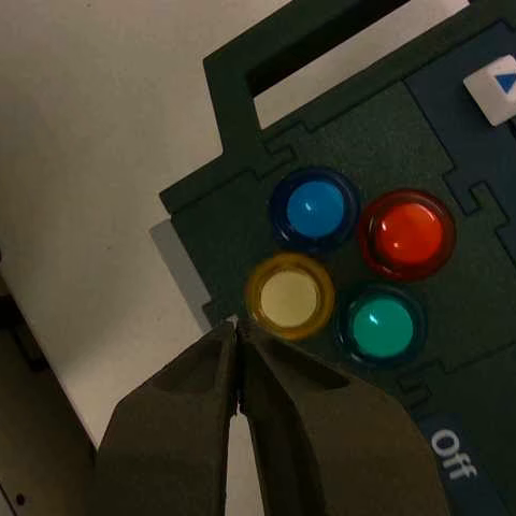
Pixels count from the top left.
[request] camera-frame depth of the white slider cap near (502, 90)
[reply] Maybe 14.3 centimetres.
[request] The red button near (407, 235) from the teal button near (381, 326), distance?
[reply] Somewhere around 3.2 centimetres.
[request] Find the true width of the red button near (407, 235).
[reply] About 3.1 centimetres across.
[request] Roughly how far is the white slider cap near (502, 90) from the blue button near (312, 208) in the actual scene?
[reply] roughly 6.9 centimetres
